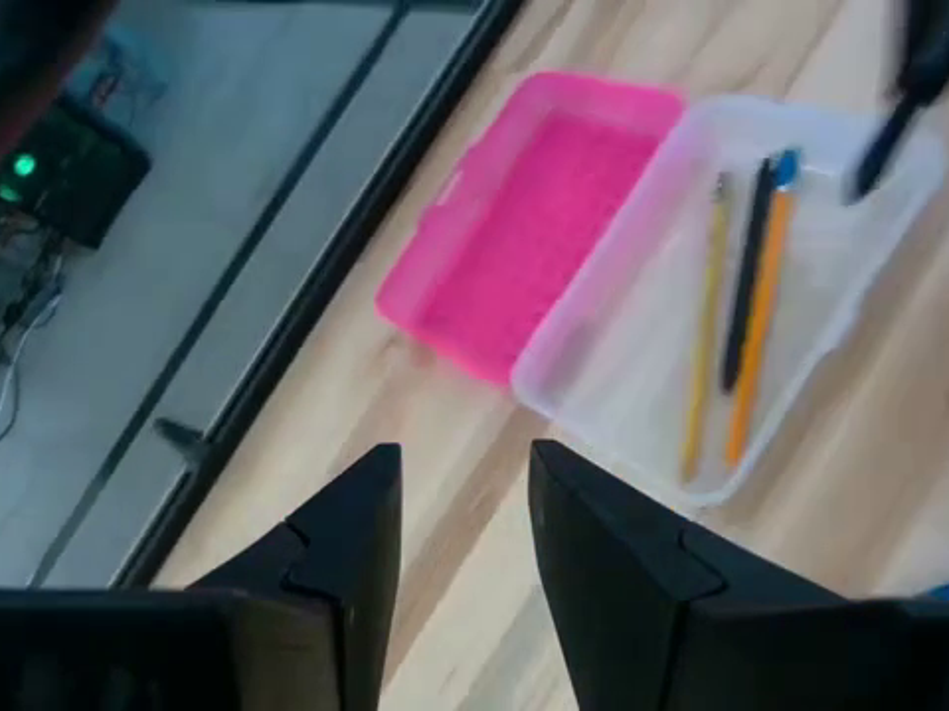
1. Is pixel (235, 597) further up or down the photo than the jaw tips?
down
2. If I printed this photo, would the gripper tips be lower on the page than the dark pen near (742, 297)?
yes
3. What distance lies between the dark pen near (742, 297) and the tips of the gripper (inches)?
12 in
